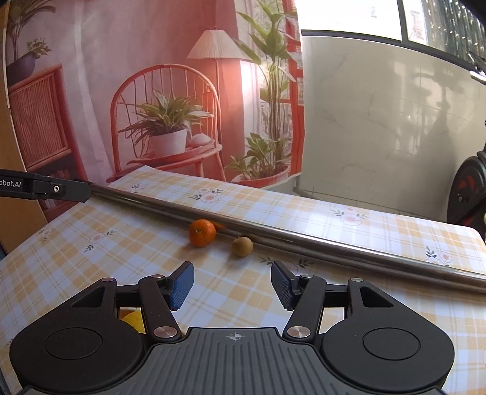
- In the real world, how wide is the small brown fruit near (242, 246)?
- 2.8 cm.
- Estimate the tangerine near (201, 229)'s real width, not how big it looks in the image.
- 3.7 cm.
- Tell me the distance from the viewpoint to the tangerine near (201, 229).
- 30.7 cm.
- please estimate depth for the long metal pole
- 26.0 cm.
